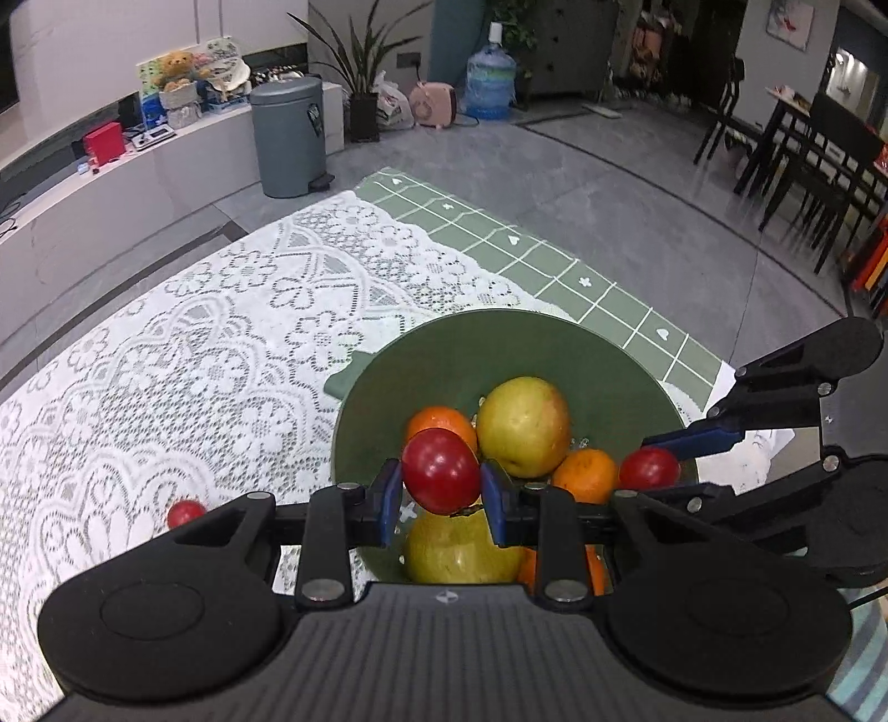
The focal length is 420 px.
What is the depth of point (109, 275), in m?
1.01
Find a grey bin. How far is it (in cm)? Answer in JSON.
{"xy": [288, 109], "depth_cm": 104.5}
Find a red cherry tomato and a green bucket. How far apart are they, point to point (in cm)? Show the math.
Red cherry tomato: pixel (439, 467), depth ≈ 15.0 cm
Green bucket: pixel (451, 359), depth ≈ 26.6 cm
Gap across the image ≈ 4.3 cm
Depth gap = 26.6 - 15.0 = 11.6 cm
Total distance = √(gap across the image² + depth gap²) = √(4.3² + 11.6²) = 12.4 cm
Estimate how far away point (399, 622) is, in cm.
5.1
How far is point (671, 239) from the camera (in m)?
1.34
